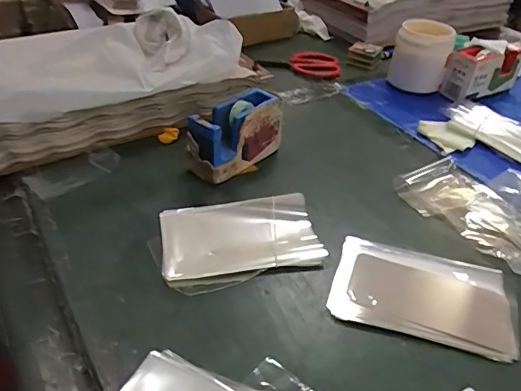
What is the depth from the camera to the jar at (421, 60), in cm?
82.7
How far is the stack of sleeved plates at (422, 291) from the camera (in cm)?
48.1
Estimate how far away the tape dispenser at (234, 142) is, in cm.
62.8
